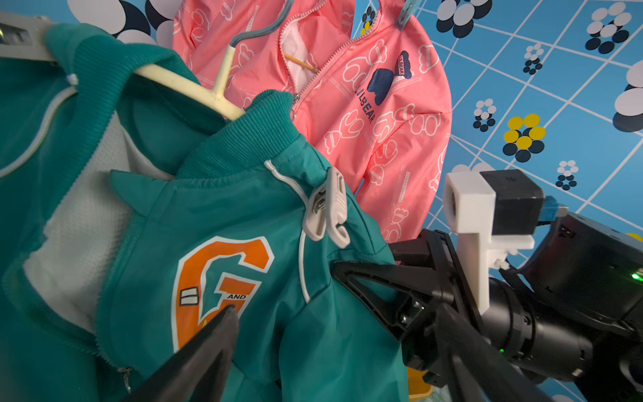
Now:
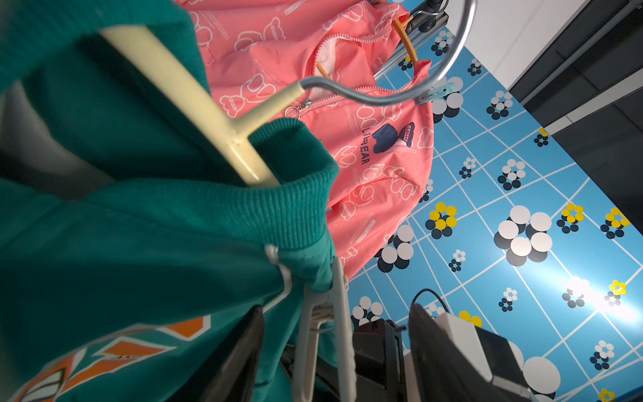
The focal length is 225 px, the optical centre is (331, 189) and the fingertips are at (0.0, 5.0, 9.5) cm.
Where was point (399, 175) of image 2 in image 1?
[413, 112]
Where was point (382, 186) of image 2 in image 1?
[402, 134]
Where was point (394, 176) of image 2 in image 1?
[409, 117]
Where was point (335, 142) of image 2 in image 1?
[335, 117]
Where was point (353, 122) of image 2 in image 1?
[344, 89]
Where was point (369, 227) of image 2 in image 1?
[406, 181]
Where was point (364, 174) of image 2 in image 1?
[374, 131]
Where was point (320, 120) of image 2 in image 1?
[314, 105]
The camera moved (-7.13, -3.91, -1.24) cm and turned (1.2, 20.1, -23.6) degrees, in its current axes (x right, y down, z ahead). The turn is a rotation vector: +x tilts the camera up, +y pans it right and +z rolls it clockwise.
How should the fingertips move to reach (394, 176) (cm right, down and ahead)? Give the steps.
In image 1: (409, 117)
Lens distortion: small
Corrected for the turn = (409, 117) rotated by (-1.2, -20.1, 23.6) degrees = (348, 146)
Disparity in x = 348 - 394 = -46 px
Pixels from centre = 348 - 331 = 17 px
Depth = (focal length × move right - pixels from centre × move ahead) / disparity = (225 × (-7.13) - 17 × (-1.24)) / (-46) = (-1604.25 - (-21.08)) / (-46) = -1583.17 / (-46) = 34.4 cm
Right of the camera ≈ 9.4 cm
Down from the camera ≈ -1.9 cm
Offset = (right, down, depth) - fingertips = (9.4, -1.9, 34.4) - (0.0, 5.0, 9.5) = (9.4, -6.9, 24.9) cm
Between the fingers? no
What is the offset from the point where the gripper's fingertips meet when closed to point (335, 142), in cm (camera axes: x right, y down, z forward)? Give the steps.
In image 1: (335, 117)
Lens distortion: small
Corrected for the turn = (335, 117) rotated by (-1.2, -20.1, 23.6) degrees = (285, 111)
Disparity in x = 285 - 335 = -50 px
Pixels from centre = 285 - 331 = -46 px
Depth = (focal length × move right - pixels from centre × move ahead) / disparity = (225 × (-7.13) - (-46) × (-1.24)) / (-50) = (-1604.25 - 57.04) / (-50) = -1661.29 / (-50) = 33.2 cm
Right of the camera ≈ 0.5 cm
Down from the camera ≈ -6.4 cm
Offset = (right, down, depth) - fingertips = (0.5, -6.4, 33.2) - (0.0, 5.0, 9.5) = (0.5, -11.4, 23.7) cm
Between the fingers? no
